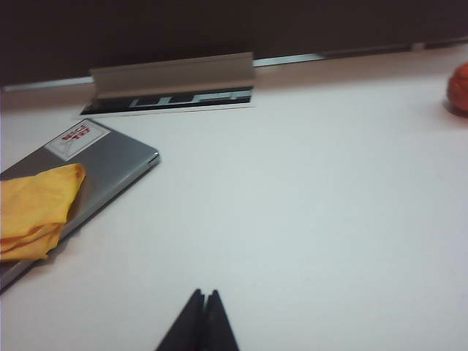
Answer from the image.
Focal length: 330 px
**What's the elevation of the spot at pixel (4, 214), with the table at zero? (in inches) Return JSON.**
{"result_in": 1.6}

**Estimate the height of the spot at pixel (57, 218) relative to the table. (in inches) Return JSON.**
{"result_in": 1.8}

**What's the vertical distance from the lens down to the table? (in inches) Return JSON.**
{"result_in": 13.3}

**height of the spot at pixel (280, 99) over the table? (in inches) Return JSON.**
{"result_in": 0.0}

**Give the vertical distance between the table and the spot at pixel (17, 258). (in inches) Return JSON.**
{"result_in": 1.2}

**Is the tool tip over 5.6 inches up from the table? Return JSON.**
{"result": true}

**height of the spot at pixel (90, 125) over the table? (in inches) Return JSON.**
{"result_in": 0.8}

